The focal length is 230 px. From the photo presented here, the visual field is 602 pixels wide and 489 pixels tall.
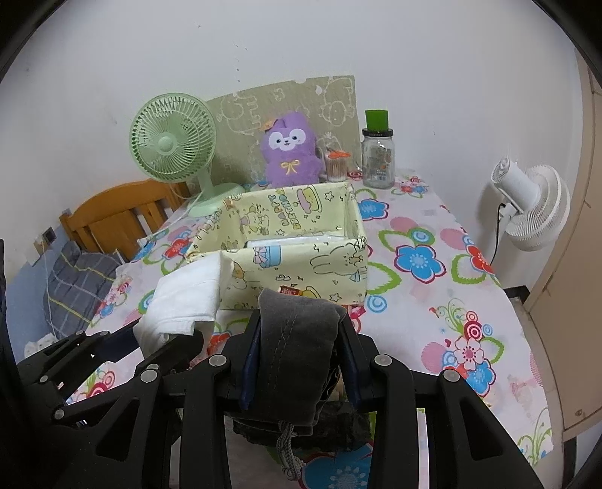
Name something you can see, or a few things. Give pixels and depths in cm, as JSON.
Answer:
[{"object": "grey garment", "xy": [297, 339], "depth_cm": 9.2}, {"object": "purple plush", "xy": [290, 151], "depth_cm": 49.8}, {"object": "floral tablecloth", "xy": [433, 309], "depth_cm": 24.2}]

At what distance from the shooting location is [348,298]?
0.254 m

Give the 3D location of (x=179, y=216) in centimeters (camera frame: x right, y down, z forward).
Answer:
(-33.2, -11.3, 57.5)

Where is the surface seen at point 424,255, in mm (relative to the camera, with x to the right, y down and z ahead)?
(191, -3, 315)

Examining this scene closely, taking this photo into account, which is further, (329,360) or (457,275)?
(457,275)

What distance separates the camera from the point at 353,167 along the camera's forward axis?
59.7cm

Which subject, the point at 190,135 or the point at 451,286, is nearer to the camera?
the point at 451,286

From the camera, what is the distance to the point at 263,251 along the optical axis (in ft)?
0.718

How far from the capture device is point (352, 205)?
0.266 meters

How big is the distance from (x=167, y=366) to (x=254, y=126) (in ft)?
2.070

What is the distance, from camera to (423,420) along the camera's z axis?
5.86 inches

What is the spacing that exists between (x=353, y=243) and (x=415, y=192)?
14.59 inches

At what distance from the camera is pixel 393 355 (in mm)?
211

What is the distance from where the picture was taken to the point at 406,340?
8.67 inches

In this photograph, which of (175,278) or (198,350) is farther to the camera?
(175,278)

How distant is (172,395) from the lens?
60 mm

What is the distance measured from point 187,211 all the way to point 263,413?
1.908 feet

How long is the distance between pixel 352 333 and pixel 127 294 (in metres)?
0.441
